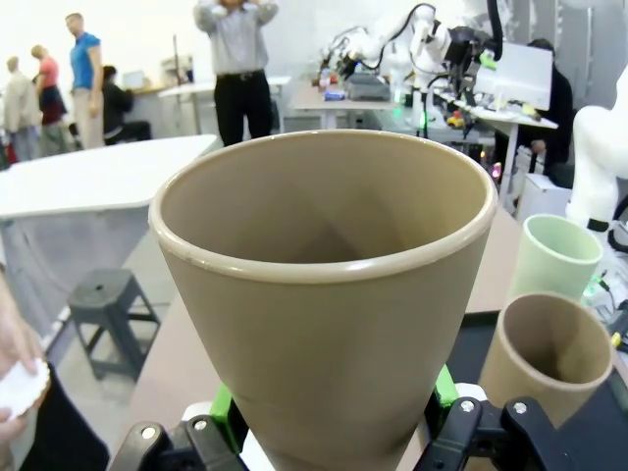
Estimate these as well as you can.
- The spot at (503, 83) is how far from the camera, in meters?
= 1.784
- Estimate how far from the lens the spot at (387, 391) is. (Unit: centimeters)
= 7.2
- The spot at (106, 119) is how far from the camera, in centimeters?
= 290.6
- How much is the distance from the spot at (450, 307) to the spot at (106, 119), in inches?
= 144.8
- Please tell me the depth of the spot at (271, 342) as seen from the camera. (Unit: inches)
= 2.4
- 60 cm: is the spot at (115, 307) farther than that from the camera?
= Yes.
